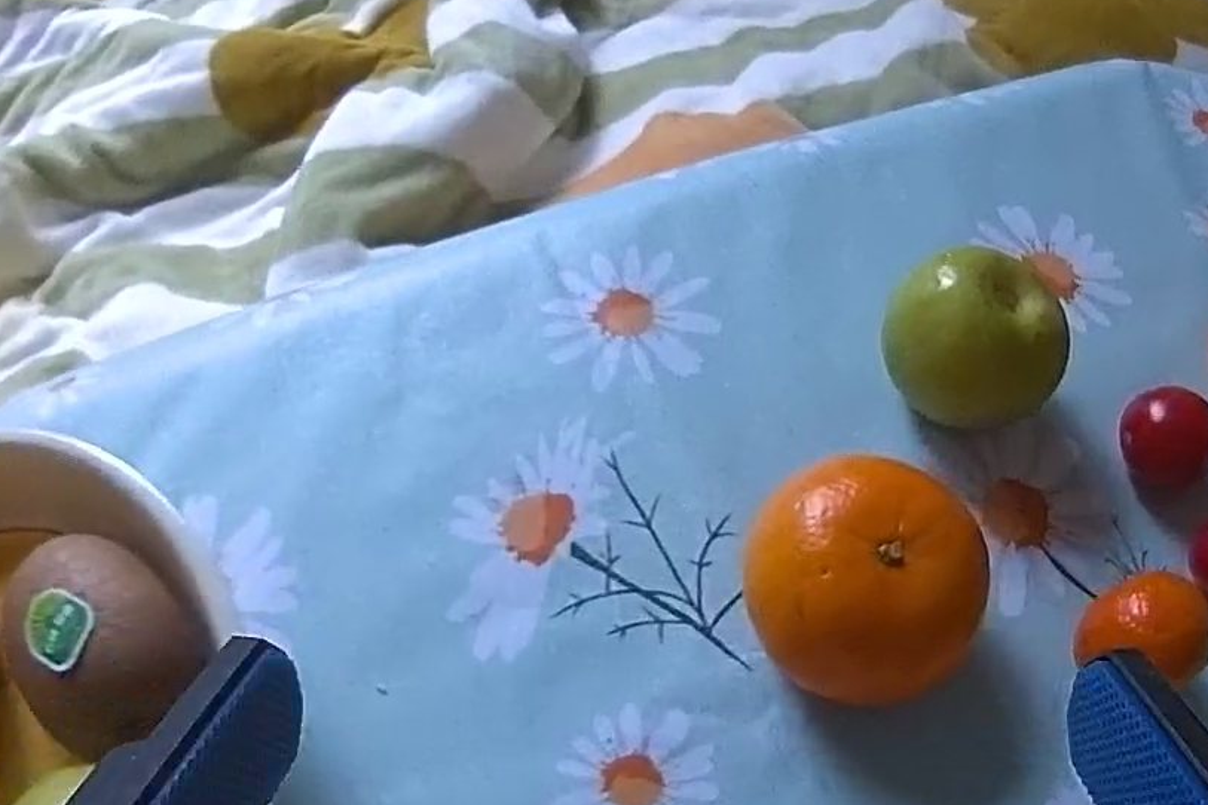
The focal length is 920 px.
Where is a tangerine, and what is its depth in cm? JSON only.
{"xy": [864, 560], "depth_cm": 19.0}
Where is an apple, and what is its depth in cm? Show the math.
Location: (972, 340)
Edge pixels: (924, 263), (1026, 417)
Span in pixels = √((1026 − 924)² + (417 − 263)²) = 185 px
Real span ≈ 5.0 cm
Depth = focal length × real span ÷ span in pixels = 920 × 5.0 ÷ 185 = 24.9 cm
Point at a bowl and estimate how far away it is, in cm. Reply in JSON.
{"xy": [6, 480], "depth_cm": 20.8}
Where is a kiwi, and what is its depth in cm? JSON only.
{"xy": [104, 648], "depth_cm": 17.0}
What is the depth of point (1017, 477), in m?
0.254
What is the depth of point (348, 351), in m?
0.270
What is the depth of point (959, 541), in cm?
19.7
